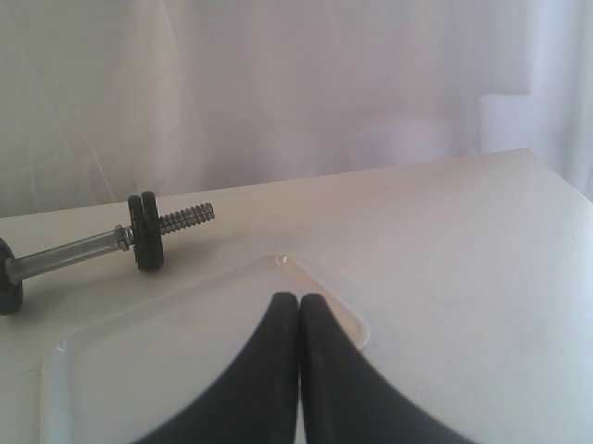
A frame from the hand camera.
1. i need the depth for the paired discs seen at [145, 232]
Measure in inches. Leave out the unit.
20.6
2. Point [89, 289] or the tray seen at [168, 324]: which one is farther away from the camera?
point [89, 289]
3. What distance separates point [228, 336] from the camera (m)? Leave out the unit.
0.443
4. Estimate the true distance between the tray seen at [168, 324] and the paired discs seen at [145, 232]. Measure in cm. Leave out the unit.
11.1
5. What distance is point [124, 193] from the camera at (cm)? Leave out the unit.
76.3
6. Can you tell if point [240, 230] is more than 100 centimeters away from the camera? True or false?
False
